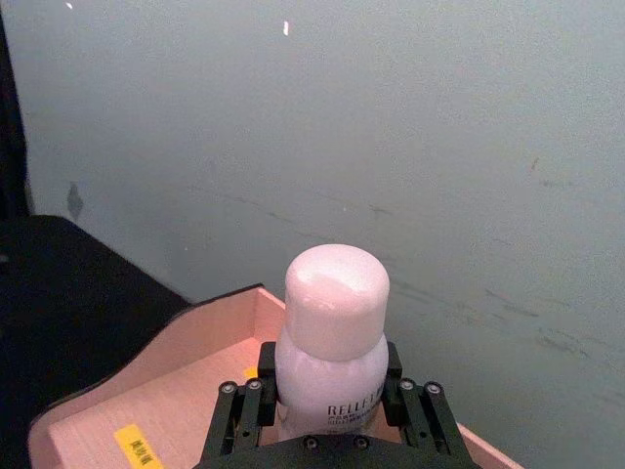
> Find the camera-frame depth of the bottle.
11.9 centimeters
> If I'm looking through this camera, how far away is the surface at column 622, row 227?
23.9 centimeters
